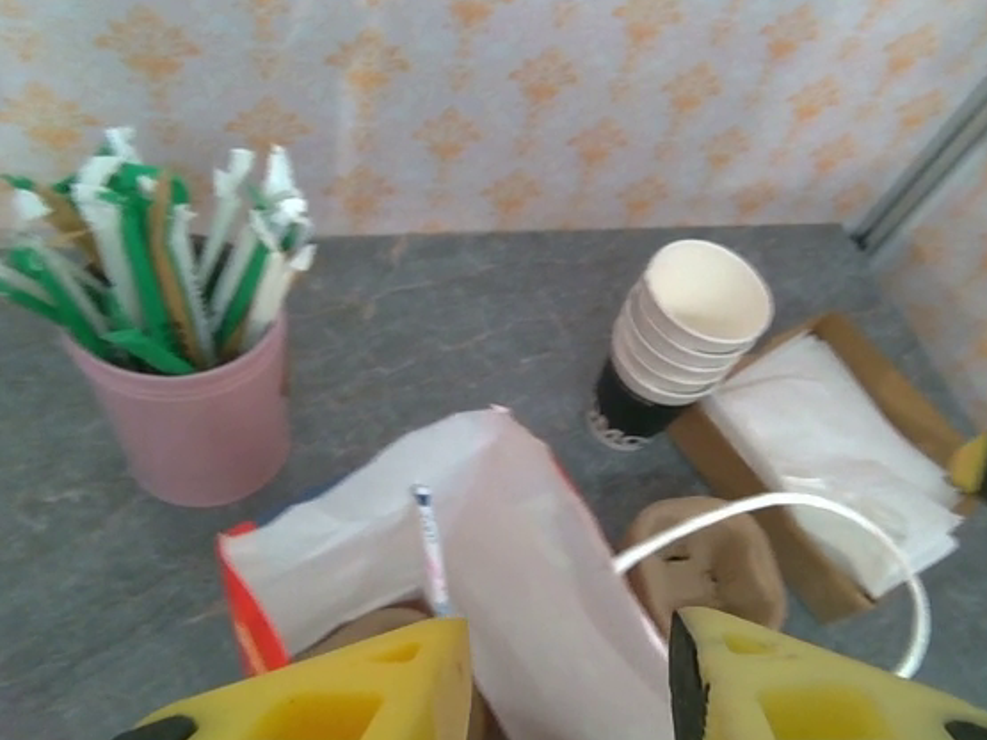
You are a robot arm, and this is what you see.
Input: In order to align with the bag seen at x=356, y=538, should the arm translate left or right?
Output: left
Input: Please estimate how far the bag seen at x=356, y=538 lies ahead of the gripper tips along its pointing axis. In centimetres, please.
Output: 15 centimetres
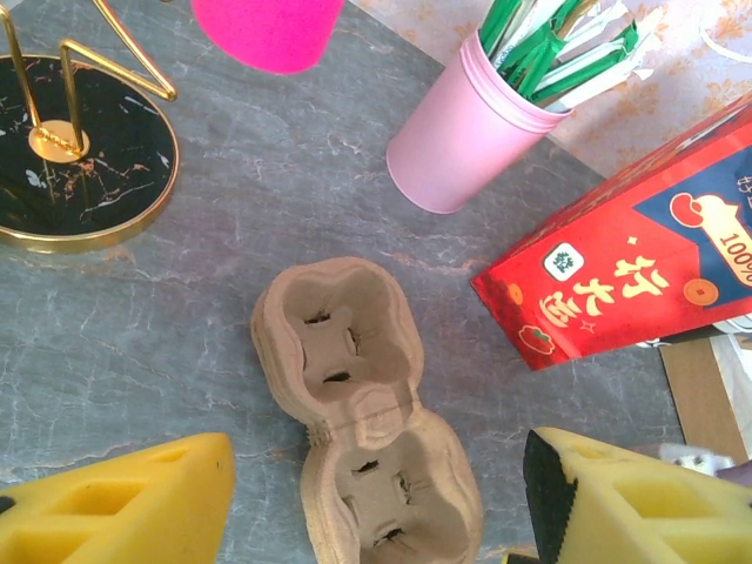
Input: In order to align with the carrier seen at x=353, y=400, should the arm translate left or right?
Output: left
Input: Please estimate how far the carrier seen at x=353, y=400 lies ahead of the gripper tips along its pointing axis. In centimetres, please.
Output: 15 centimetres
